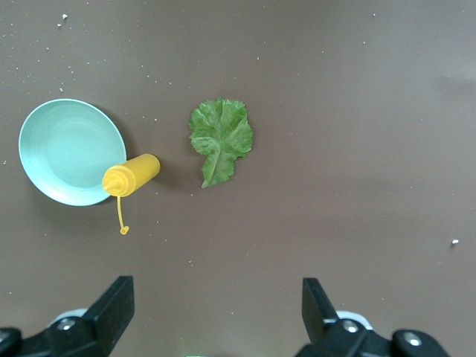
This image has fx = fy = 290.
fingertip-to-yellow squeeze bottle @ (x=123, y=178) displacement - 15.1 cm to the left / 3.3 cm up / 24.6 cm forward
the lettuce leaf @ (x=222, y=133) along-axis offset from fingertips - 37.8 cm
Wrist camera up/down from the gripper axis toward the lettuce leaf @ (x=222, y=133) - Up
